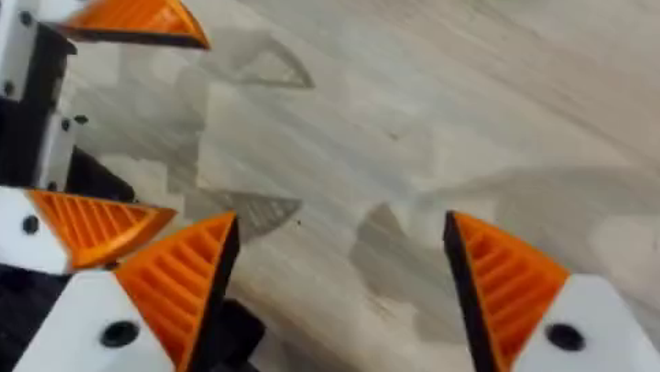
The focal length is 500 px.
Need depth of the spot at column 350, row 296 from the camera. Tell me briefly. -> It's about 420 mm away.
The spot at column 514, row 343 or the spot at column 500, row 47, which one's closer? Tell me briefly. -> The spot at column 514, row 343 is nearer the lens.
Compute the depth of the spot at column 511, row 115 in camera coordinates. Tell me briefly. -> The spot at column 511, row 115 sits about 376 mm away.
From this vantage point, how far off is the spot at column 477, row 32? Tell me briefly. -> Approximately 380 mm.
Report the point-to-point distance between the spot at column 500, row 47 and the spot at column 345, row 219. Tell me briefly. -> My estimate is 180 mm.
